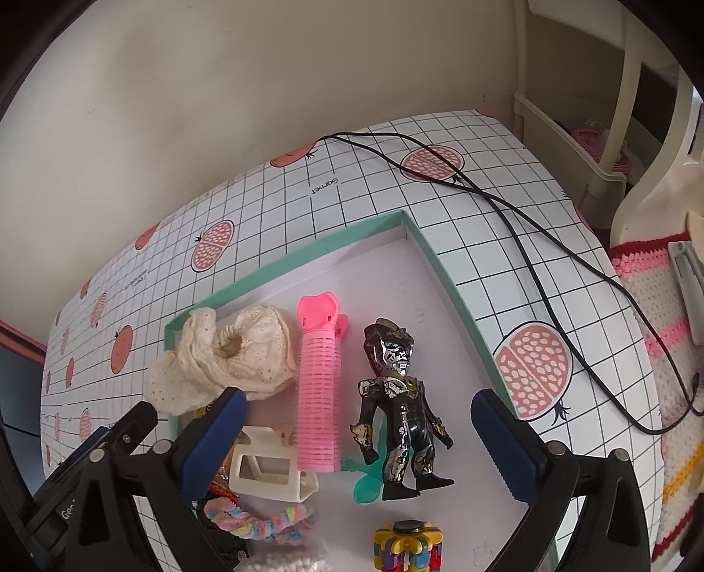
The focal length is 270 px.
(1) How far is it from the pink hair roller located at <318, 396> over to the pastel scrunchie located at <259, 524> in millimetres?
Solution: 87 mm.
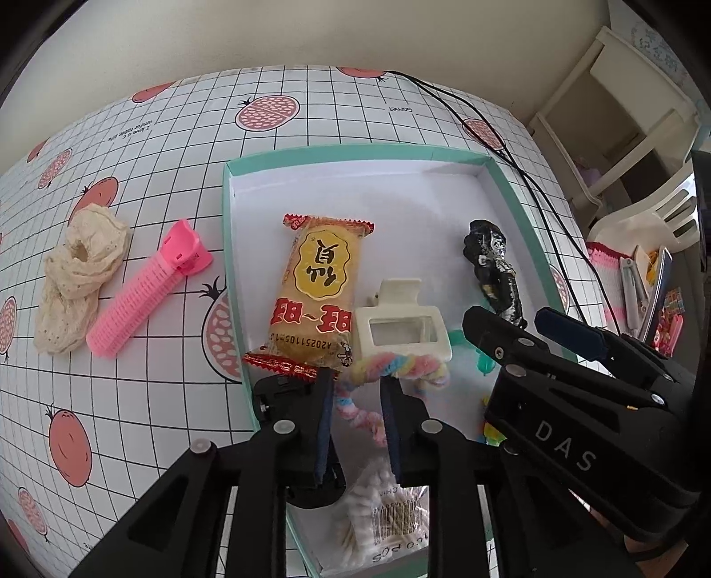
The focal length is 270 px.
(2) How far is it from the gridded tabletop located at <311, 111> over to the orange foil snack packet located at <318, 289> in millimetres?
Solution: 210 mm.
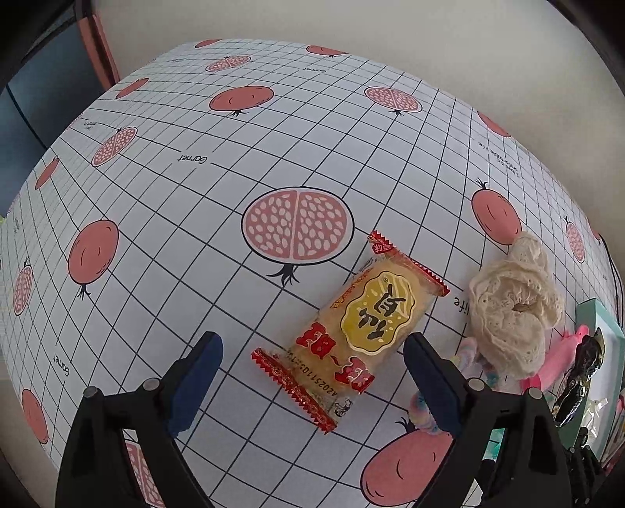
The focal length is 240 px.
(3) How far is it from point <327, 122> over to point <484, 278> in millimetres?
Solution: 188 mm.
